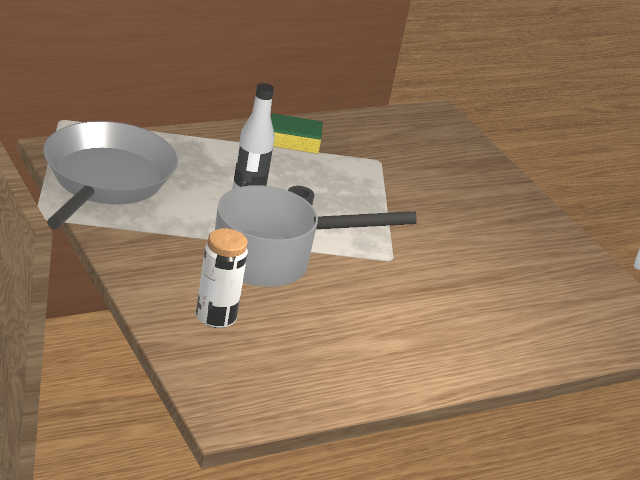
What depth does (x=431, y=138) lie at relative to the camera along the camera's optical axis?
301.9 cm

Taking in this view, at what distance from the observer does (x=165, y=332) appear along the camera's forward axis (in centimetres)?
233.6

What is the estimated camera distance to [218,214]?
97.44 inches

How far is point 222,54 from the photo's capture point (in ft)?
10.314

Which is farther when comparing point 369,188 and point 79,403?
point 79,403

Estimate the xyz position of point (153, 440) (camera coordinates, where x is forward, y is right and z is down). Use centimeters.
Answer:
(305.0, -34.1, 41.0)

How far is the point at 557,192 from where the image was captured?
165.17 inches

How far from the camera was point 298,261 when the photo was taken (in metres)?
2.484

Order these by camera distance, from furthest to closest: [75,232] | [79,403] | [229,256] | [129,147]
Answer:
[79,403] > [129,147] > [75,232] > [229,256]

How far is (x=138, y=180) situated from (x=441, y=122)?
71.3cm

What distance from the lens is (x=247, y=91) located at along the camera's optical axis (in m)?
3.227

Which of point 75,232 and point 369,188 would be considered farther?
point 369,188

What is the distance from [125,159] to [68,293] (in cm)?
66.3

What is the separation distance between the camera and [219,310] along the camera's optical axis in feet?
7.680

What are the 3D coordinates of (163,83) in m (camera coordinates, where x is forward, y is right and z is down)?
(3.118, -0.327, -0.327)

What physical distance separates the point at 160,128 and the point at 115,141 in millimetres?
129

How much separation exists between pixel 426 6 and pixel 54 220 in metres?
2.943
